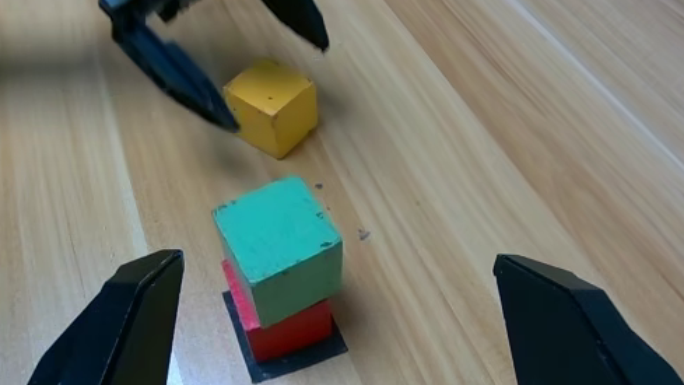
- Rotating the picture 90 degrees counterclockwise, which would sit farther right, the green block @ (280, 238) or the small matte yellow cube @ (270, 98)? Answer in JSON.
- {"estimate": "the green block"}
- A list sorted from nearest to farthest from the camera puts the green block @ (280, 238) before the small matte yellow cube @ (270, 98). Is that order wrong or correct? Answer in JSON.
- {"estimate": "correct"}
